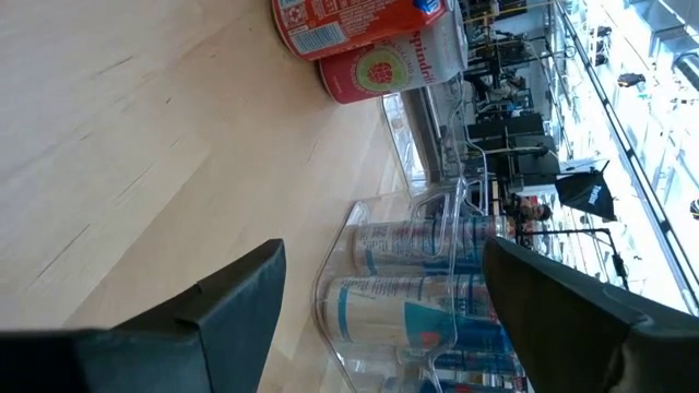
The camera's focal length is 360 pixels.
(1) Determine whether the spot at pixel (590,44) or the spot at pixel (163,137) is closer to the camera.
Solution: the spot at pixel (163,137)
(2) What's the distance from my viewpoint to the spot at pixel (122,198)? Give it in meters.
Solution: 0.151m
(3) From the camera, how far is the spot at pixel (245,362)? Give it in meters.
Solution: 0.076m
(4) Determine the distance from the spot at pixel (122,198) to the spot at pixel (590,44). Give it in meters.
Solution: 5.221m
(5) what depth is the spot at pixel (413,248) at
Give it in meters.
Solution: 0.302m
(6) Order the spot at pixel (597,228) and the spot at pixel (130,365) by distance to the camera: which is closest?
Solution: the spot at pixel (130,365)
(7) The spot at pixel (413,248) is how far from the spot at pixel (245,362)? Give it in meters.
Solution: 0.240m
